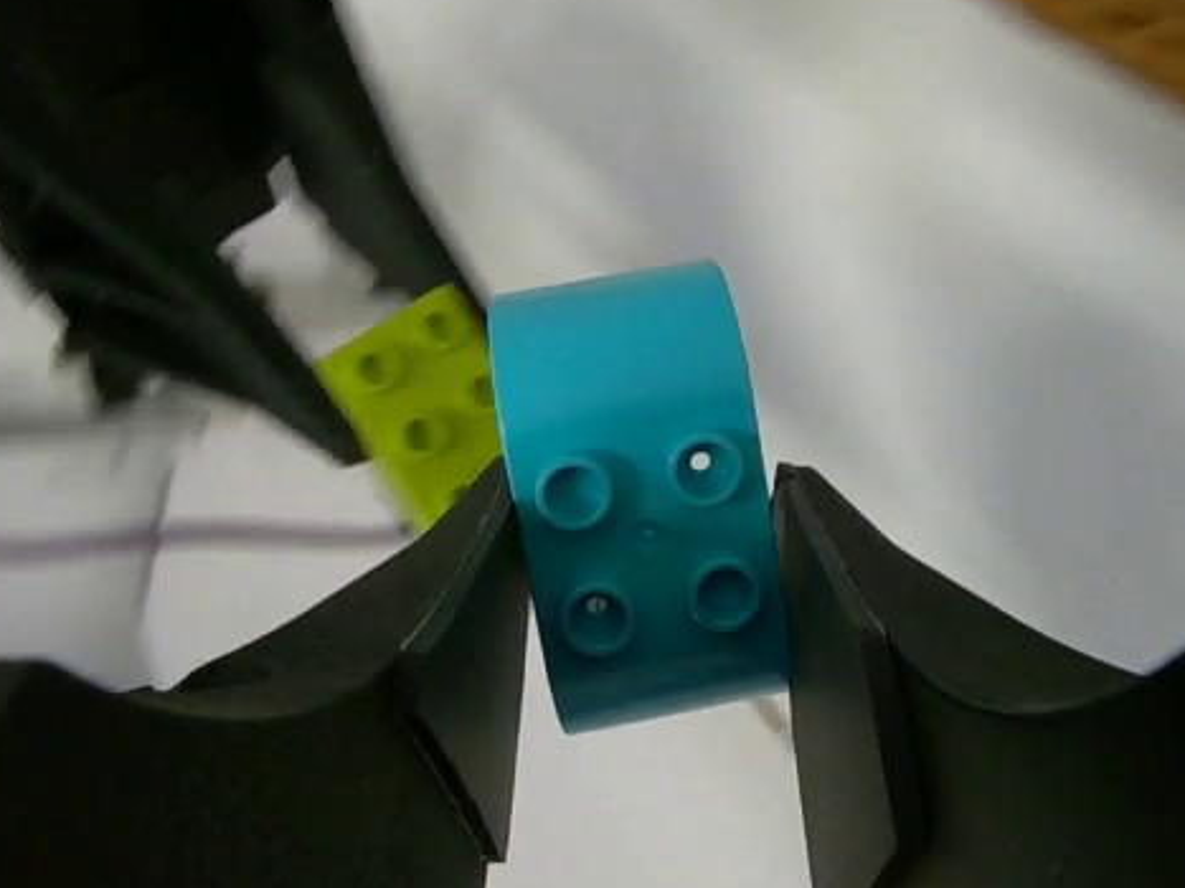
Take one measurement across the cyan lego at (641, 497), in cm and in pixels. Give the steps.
True size ≈ 5.7 cm
Endpoints: (603, 280), (678, 708)
Size in the image = √((678 - 603)² + (708 - 280)²) = 435 px
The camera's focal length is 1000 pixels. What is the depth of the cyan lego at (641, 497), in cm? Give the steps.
Depth = focal length · true size / size in the image = 1000 · 5.7 / 435 = 13.1 cm
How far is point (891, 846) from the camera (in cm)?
6.8
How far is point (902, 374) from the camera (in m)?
0.313
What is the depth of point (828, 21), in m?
0.333
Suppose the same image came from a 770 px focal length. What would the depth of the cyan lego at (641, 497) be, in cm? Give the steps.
Depth = focal length · true size / size in the image = 770 · 5.7 / 435 = 10.1 cm
